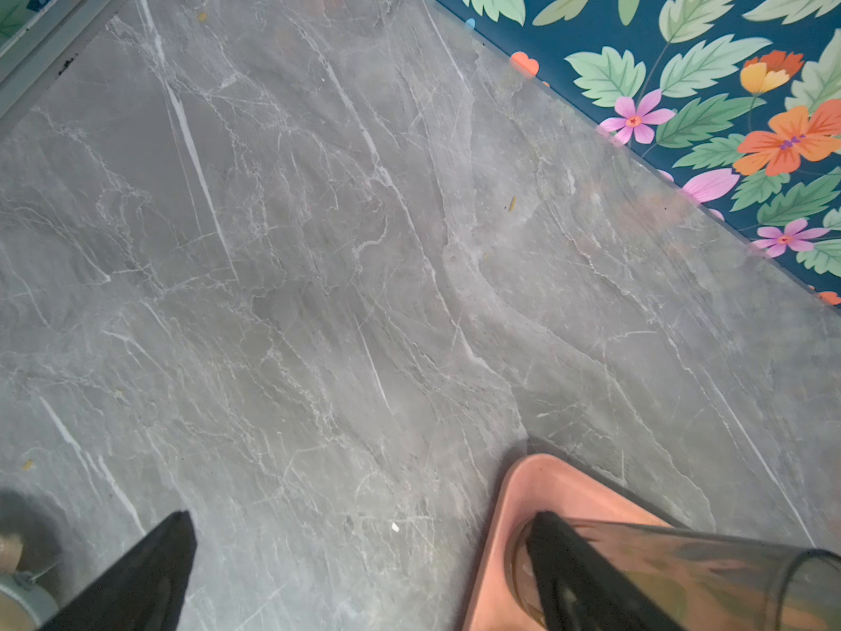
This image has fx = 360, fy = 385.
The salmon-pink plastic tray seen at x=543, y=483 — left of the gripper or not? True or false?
False.
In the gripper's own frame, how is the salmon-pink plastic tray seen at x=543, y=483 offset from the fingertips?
Right: 124 mm, then down: 124 mm, then forward: 121 mm.
